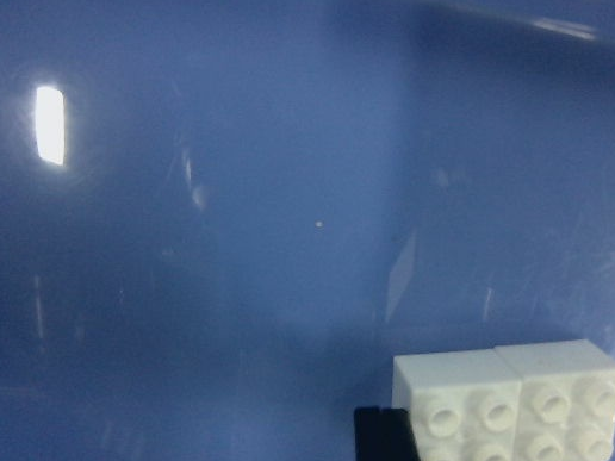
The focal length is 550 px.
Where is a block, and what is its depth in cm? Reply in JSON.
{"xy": [459, 397], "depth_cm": 14.7}
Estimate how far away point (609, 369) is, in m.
0.159
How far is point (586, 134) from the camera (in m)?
0.158
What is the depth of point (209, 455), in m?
0.167
